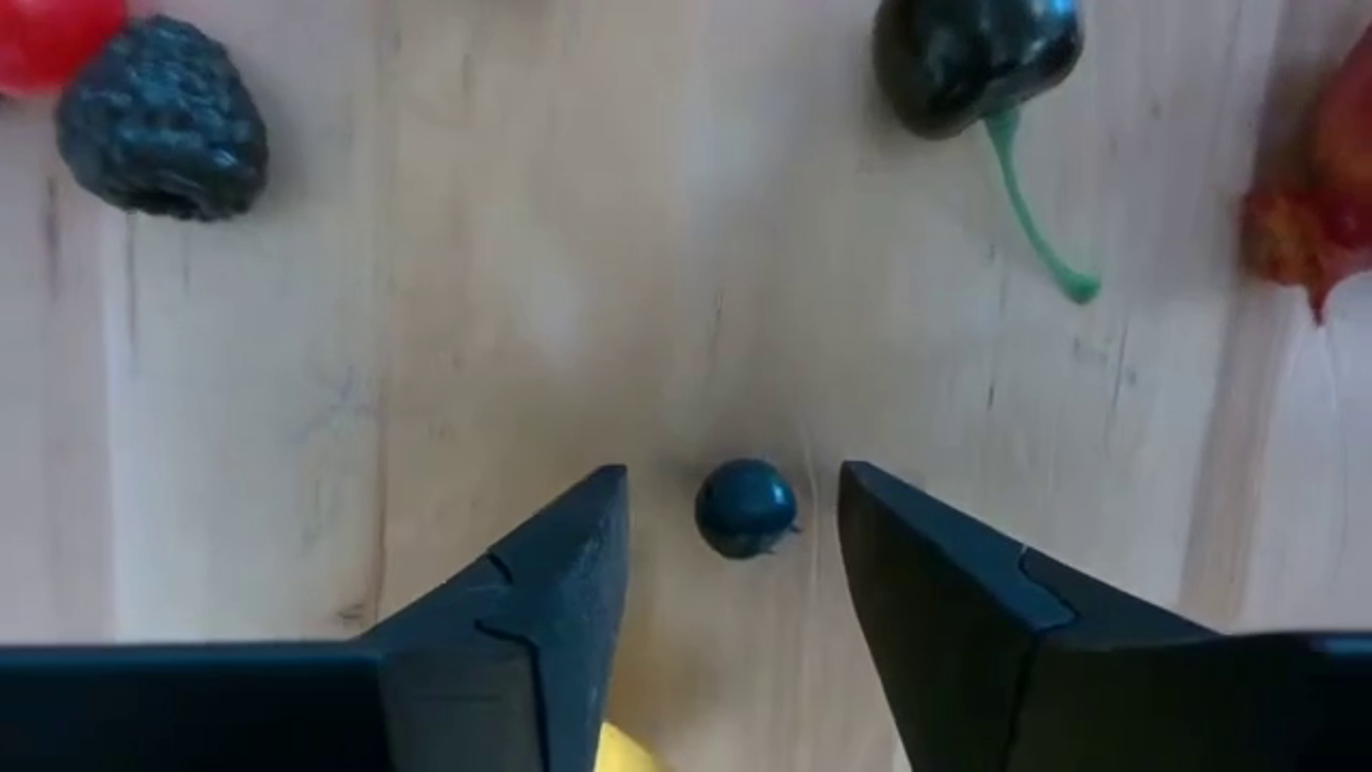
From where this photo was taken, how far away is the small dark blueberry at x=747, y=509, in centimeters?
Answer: About 10.7 cm.
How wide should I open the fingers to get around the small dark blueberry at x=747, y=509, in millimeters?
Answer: About 16 mm.
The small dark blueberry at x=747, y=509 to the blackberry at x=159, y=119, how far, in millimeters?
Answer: About 95 mm.
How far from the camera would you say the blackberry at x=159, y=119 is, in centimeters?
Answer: About 8.9 cm.
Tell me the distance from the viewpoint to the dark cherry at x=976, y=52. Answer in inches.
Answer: About 3.4 in.
